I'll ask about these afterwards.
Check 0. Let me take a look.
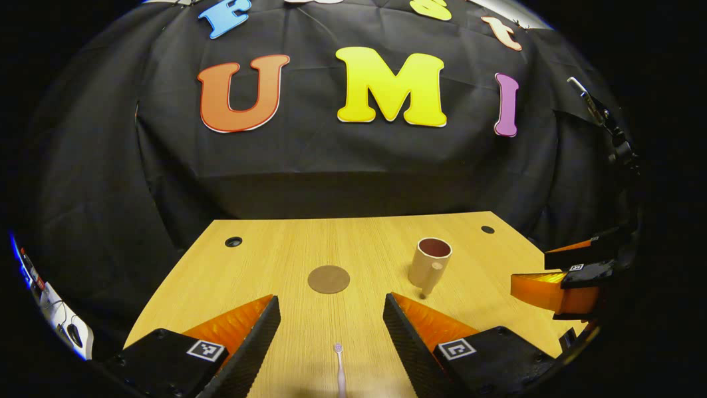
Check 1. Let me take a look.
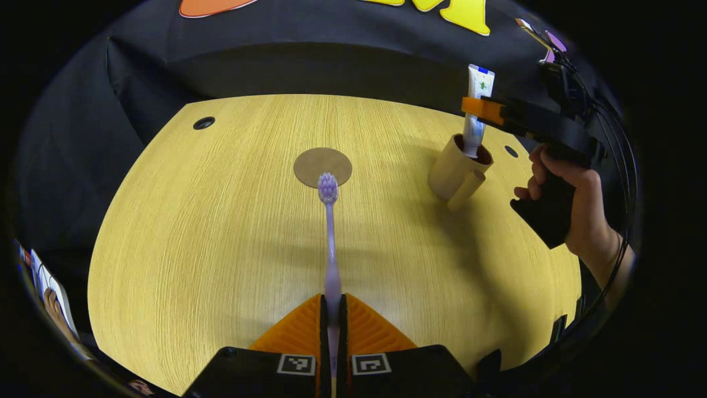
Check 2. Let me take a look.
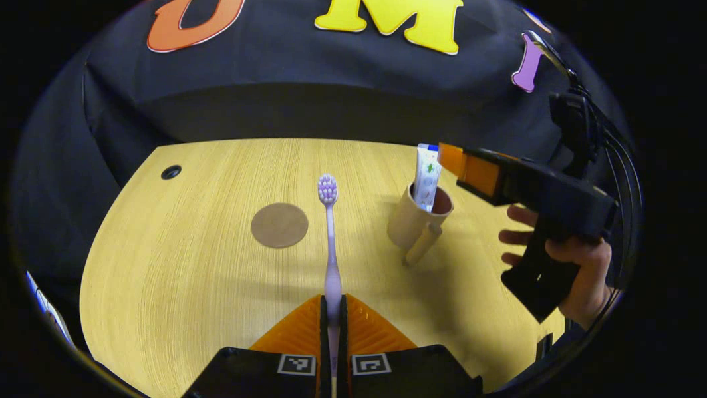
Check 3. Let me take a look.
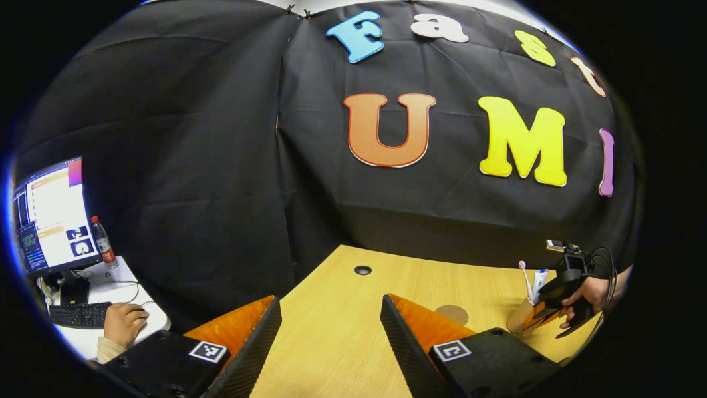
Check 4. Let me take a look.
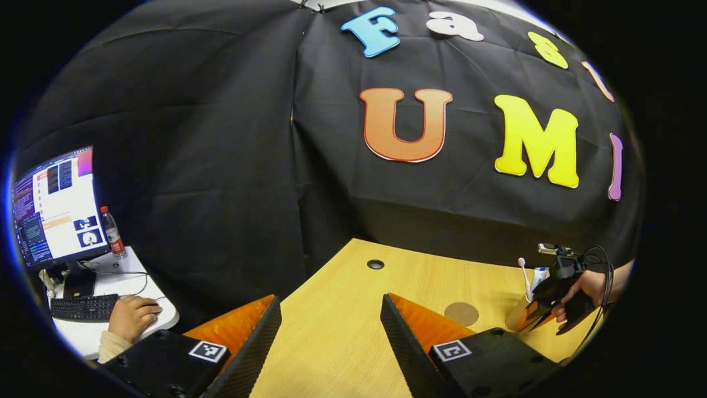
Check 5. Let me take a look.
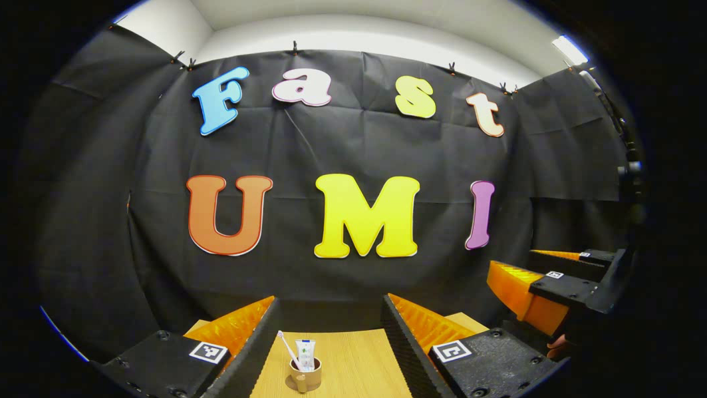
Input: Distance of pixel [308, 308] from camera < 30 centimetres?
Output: no
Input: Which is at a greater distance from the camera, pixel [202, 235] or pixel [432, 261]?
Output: pixel [432, 261]
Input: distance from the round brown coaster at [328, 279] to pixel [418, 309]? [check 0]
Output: 28.7 centimetres
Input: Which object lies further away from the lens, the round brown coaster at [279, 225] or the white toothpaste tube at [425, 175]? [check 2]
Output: the round brown coaster
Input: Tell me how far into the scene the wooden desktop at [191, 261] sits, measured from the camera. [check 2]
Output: 23.3 centimetres
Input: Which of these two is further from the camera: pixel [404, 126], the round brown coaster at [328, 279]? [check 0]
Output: pixel [404, 126]
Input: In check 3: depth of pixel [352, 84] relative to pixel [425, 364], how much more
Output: 58.4 centimetres
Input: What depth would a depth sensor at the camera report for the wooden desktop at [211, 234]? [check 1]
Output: 22.6 centimetres
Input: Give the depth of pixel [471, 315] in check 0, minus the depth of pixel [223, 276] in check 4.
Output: -33.5 centimetres
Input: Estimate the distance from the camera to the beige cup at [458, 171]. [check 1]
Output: 28.2 centimetres
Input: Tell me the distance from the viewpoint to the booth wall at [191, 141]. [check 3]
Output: 47.6 centimetres
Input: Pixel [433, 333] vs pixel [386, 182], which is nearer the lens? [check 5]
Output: pixel [433, 333]
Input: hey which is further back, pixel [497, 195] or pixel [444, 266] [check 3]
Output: pixel [444, 266]
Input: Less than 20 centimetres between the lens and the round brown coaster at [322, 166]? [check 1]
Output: no
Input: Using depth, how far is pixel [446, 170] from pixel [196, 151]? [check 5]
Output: 83.5 centimetres
